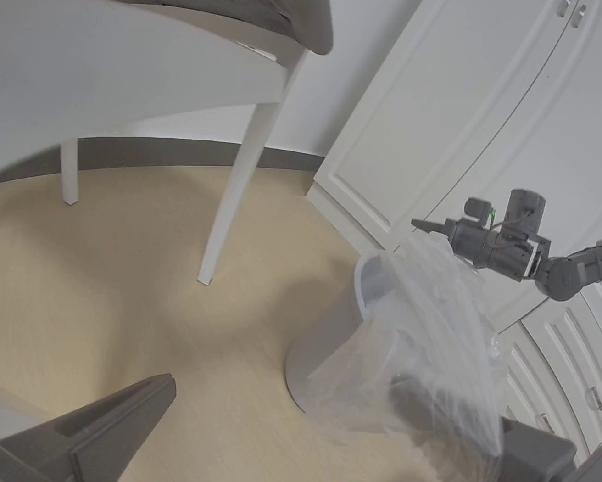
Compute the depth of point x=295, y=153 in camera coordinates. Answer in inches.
Approx. 41.2 inches.
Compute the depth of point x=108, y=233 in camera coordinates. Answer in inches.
Approx. 15.6 inches.
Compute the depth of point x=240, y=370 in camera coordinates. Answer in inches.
Approx. 14.0 inches.
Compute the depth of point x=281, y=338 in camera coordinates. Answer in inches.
Approx. 17.4 inches.
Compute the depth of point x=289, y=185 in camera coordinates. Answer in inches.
Approx. 37.9 inches.
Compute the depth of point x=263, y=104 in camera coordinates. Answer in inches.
Approx. 10.4 inches.
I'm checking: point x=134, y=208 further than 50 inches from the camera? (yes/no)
No.
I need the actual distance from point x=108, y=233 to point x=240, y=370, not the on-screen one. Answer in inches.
Approx. 15.0 inches.
